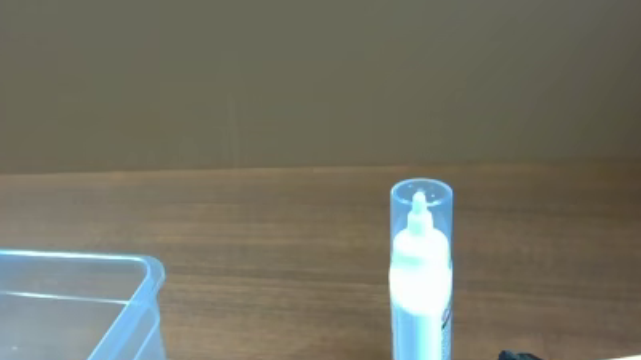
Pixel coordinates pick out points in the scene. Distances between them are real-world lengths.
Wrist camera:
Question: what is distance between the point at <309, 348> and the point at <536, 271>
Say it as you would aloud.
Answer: one hundred ninety-five millimetres

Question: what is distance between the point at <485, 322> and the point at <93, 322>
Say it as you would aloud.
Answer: two hundred seventy millimetres

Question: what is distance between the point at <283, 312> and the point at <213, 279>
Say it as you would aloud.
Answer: eighty-one millimetres

